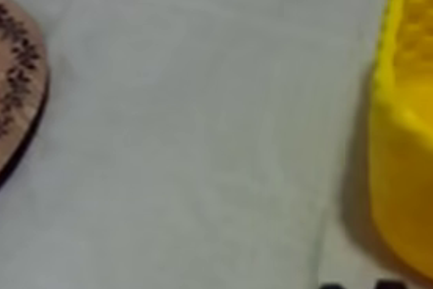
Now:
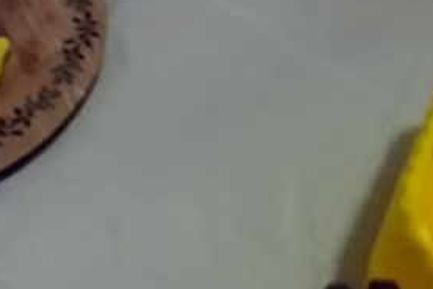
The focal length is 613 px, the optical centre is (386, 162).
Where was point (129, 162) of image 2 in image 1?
[97, 163]
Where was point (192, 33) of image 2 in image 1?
[133, 32]
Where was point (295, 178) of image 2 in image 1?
[272, 134]
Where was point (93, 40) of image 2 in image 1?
[35, 62]
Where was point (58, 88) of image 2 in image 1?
[9, 114]
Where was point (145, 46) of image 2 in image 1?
[88, 55]
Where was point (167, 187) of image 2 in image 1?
[141, 176]
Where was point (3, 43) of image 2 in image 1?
out of view
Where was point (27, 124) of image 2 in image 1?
out of view
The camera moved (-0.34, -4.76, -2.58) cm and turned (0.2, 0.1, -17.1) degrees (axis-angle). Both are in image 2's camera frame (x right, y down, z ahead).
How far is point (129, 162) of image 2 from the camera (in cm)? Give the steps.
Same point in image 1: (97, 163)
Lens distortion: too large to triangulate
Estimated depth: about 35.2 cm
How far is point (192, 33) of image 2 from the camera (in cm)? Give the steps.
Same point in image 1: (133, 32)
Lens distortion: too large to triangulate
Estimated depth: about 44.3 cm
